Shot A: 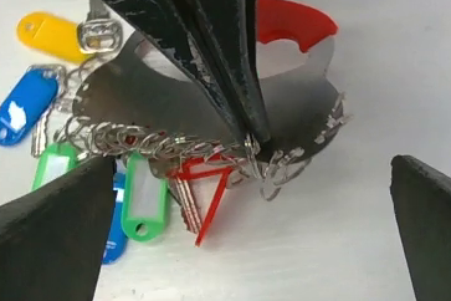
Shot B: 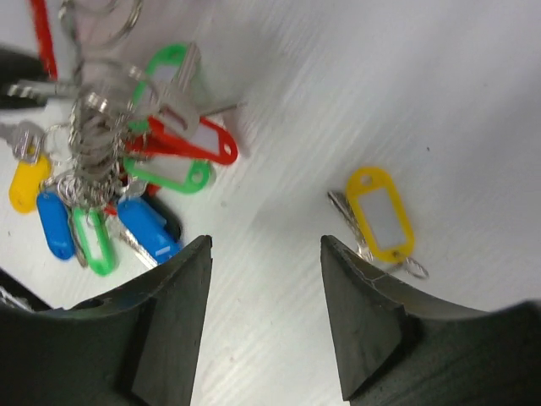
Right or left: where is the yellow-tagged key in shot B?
right
